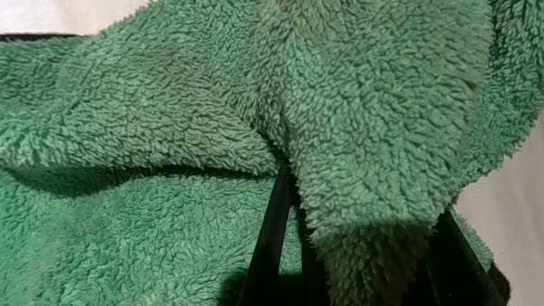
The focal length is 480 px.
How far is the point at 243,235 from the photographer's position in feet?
0.395

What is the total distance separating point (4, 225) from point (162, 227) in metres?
0.044

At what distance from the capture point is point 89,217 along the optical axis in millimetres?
130

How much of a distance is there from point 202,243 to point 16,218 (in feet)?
0.169

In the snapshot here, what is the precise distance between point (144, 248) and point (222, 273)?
0.021 metres

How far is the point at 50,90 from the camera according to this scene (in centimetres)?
13.5

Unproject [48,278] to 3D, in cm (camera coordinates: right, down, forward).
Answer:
(-5.7, 3.2, 12.6)

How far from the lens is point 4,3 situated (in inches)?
5.96

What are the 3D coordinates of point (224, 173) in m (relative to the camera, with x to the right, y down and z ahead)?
(-0.012, 0.005, 0.126)

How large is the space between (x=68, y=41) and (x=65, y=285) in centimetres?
6.7

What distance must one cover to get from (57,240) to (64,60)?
49 mm

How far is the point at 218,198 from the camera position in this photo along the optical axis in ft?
0.407

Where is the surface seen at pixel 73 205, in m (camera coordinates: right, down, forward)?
(-0.052, 0.014, 0.132)

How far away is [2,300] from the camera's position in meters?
0.127

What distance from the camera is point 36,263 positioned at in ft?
0.421

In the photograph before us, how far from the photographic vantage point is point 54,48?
0.141 m

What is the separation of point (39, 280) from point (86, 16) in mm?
80

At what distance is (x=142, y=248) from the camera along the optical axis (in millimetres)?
124
